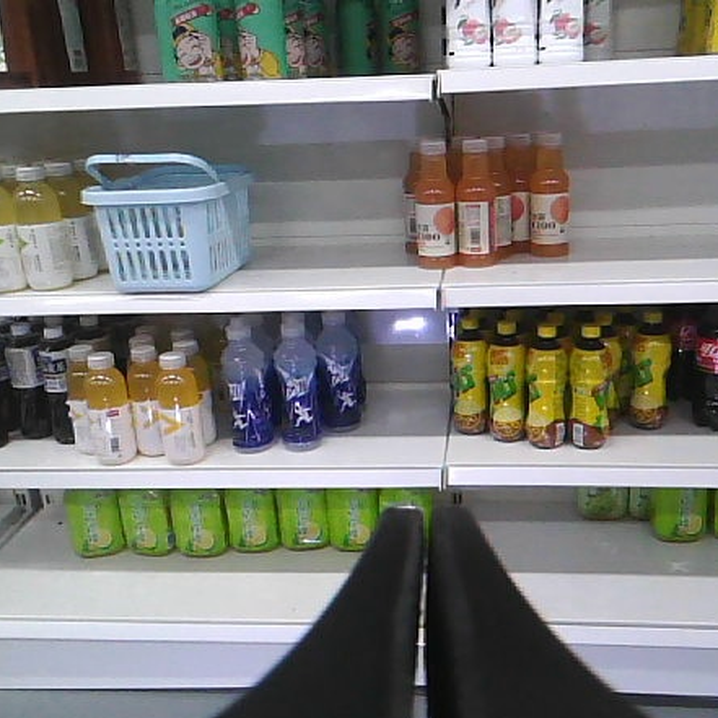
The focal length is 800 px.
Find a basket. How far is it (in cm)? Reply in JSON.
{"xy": [173, 220], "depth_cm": 116.1}
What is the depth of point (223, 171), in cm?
138.1
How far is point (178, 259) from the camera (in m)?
1.07
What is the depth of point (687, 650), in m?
1.18
